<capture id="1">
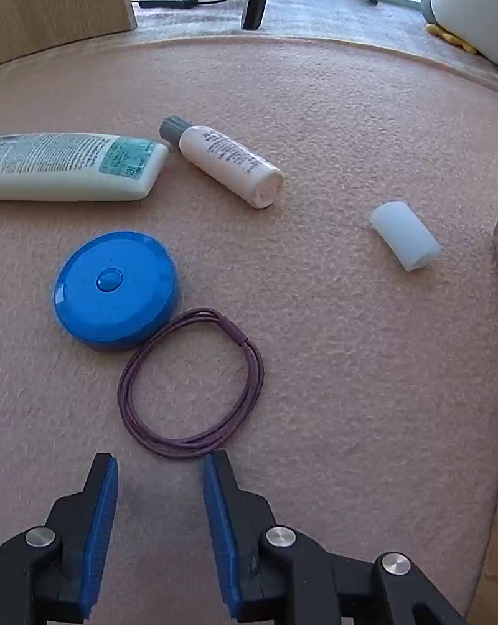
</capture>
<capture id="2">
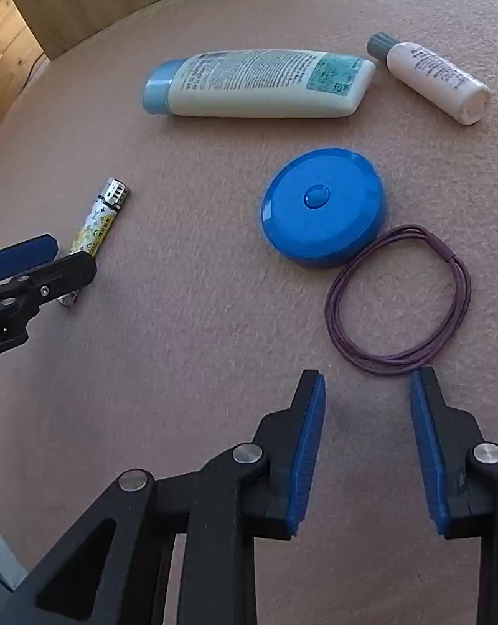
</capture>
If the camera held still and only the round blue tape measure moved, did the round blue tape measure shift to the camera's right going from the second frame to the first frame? no
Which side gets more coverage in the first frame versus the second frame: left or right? right
